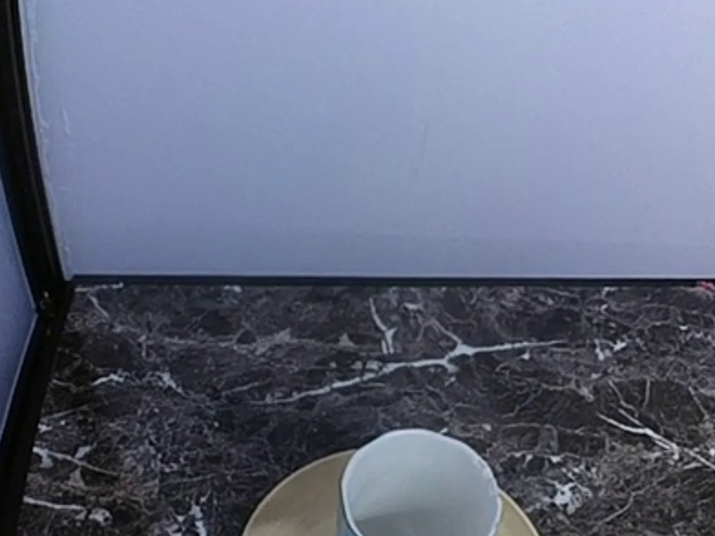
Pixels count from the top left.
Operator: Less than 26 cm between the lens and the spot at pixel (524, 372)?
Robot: no
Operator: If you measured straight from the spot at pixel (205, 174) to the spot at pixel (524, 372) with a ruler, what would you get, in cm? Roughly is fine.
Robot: The real-world distance between the spot at pixel (205, 174) and the spot at pixel (524, 372) is approximately 33 cm.
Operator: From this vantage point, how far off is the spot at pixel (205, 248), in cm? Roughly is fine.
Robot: The spot at pixel (205, 248) appears at a camera distance of 58 cm.
